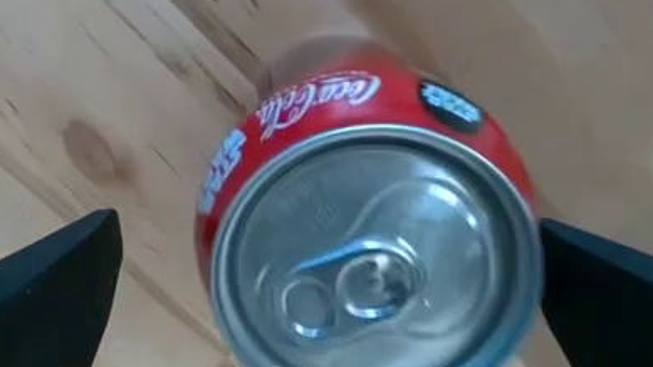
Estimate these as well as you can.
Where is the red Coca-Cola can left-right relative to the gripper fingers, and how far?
Right by 3 mm.

